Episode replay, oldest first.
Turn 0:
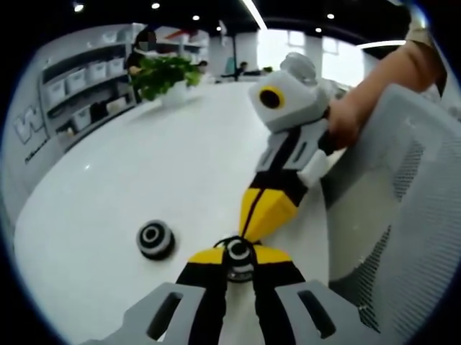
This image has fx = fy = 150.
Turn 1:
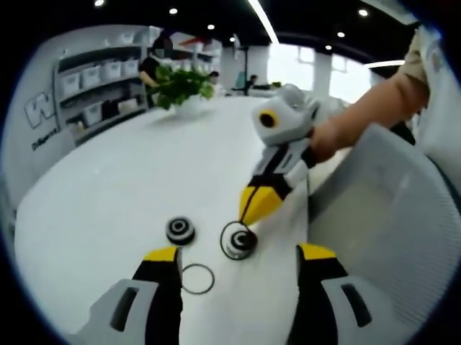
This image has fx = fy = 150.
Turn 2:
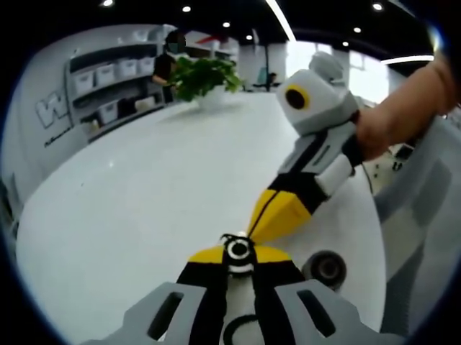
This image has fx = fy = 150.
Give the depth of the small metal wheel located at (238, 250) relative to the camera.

approx. 11.9 cm

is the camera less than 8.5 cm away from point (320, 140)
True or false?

false

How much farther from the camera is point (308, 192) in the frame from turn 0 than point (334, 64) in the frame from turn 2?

10.1 cm

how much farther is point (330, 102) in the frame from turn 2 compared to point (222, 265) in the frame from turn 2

approx. 2.4 cm

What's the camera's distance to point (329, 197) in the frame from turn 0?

approx. 20.5 cm

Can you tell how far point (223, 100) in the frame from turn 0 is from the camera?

approx. 65.7 cm

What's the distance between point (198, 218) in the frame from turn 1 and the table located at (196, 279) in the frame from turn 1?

approx. 10.0 cm

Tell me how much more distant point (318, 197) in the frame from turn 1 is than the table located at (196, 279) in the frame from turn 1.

approx. 10.9 cm

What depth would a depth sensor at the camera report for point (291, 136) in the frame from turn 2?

approx. 37.0 cm

